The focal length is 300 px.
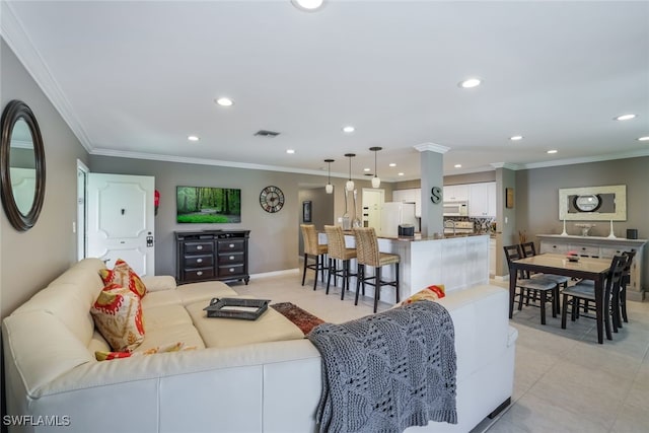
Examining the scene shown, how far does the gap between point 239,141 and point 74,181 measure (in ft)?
6.30

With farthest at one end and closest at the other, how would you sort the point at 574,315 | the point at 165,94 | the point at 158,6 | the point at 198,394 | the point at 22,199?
the point at 574,315, the point at 165,94, the point at 22,199, the point at 158,6, the point at 198,394

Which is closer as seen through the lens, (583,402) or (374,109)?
(583,402)

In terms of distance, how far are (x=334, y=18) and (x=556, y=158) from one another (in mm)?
5801

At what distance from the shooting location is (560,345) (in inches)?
120

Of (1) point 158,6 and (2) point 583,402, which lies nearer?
(1) point 158,6

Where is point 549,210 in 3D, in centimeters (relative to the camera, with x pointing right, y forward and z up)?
(438, 591, 12)

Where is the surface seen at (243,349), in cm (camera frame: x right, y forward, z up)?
(-28, 107, -47)

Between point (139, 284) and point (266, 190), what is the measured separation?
3.70 metres

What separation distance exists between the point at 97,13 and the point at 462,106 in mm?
2759

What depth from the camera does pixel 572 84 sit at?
2.33 m

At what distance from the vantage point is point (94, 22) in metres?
1.58

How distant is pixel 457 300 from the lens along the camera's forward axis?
1.70 meters

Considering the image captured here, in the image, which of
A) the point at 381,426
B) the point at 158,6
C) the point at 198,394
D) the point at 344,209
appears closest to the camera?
the point at 198,394

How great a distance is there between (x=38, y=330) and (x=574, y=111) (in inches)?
167

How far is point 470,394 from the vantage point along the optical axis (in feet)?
5.58

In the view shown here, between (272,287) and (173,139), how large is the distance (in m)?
2.87

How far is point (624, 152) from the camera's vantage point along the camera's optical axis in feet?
16.2

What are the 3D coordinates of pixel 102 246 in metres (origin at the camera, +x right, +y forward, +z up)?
(-3.18, 4.36, -0.44)

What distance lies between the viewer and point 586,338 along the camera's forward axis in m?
3.20

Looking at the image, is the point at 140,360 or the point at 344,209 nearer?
the point at 140,360

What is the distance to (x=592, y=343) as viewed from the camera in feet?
10.1

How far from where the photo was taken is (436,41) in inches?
68.8
